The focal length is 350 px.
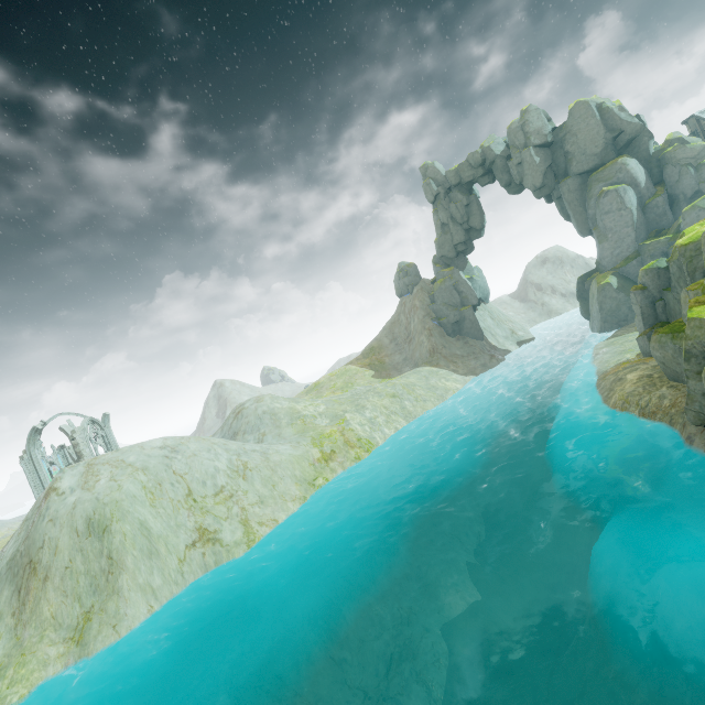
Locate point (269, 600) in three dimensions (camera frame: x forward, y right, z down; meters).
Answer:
(19.08, -4.50, 13.44)

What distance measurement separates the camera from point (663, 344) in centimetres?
1702

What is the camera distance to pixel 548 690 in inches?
545

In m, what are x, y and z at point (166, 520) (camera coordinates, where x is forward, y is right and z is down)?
(21.48, -11.31, 10.24)

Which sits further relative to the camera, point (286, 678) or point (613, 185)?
point (613, 185)

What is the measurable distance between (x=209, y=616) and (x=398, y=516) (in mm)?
12968

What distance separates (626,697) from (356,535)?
47.2 ft

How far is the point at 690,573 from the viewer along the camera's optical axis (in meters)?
10.9

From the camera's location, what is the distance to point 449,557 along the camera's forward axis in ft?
70.1

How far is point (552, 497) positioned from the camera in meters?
22.7

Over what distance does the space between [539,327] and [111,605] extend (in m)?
69.9

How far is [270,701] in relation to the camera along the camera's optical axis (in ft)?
50.2

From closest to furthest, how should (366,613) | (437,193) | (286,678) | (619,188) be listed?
(286,678) → (366,613) → (619,188) → (437,193)

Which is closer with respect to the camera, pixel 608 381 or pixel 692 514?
pixel 692 514

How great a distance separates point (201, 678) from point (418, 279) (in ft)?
171

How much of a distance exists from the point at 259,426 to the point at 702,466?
31031 millimetres

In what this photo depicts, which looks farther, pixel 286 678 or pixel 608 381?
pixel 608 381

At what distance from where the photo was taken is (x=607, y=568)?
1359 centimetres

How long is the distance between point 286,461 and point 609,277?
125 ft

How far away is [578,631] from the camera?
14883mm

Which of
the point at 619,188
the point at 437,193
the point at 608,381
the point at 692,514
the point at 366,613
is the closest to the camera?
the point at 692,514

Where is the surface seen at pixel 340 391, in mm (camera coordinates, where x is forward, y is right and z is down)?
(46469, -1525, 5155)

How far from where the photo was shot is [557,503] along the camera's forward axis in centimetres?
2180
